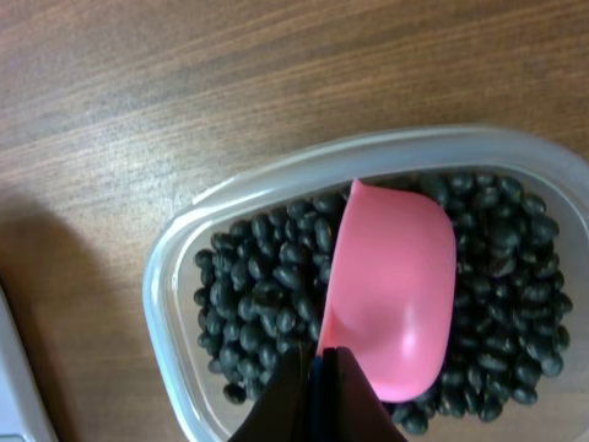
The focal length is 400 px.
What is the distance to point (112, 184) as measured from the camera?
24.0 centimetres

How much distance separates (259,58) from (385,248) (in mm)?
129

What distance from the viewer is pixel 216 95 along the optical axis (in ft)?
0.681

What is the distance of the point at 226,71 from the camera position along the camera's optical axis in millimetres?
203

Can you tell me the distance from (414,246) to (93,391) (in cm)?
25.8

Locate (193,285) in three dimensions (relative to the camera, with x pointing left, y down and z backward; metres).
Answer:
(0.040, 0.025, -0.161)

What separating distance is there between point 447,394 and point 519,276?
5.2 cm

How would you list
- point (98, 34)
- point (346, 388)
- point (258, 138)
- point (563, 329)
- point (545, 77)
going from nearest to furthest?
point (346, 388) < point (563, 329) < point (545, 77) < point (258, 138) < point (98, 34)

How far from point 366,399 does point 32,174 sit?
267 mm

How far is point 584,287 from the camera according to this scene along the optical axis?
6.47 inches

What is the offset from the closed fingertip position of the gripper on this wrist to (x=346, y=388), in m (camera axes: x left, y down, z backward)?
(-0.003, -0.005, 0.024)

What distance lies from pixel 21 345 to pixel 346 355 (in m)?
0.286

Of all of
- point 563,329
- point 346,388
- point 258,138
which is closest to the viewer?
point 346,388

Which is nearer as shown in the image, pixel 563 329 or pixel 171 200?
pixel 563 329

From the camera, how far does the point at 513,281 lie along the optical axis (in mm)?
139

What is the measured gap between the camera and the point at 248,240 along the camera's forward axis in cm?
15.3

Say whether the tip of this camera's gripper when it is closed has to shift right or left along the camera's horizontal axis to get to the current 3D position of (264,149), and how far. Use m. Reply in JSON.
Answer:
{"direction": "left", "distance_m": 0.021}

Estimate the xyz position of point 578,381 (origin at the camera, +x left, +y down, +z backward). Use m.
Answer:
(-0.131, 0.074, -0.173)

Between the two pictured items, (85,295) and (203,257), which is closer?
(203,257)

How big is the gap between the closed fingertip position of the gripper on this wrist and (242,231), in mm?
71

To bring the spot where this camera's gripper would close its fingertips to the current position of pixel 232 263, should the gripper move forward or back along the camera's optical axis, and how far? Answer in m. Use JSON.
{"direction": "forward", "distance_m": 0.060}

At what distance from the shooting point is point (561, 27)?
15.2cm

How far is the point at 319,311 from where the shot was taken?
0.141 meters

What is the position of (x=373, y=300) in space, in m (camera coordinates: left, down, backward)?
(-0.023, 0.022, -0.111)

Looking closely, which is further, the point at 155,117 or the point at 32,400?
the point at 32,400

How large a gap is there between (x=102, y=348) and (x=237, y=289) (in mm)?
163

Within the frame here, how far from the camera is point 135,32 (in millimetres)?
217
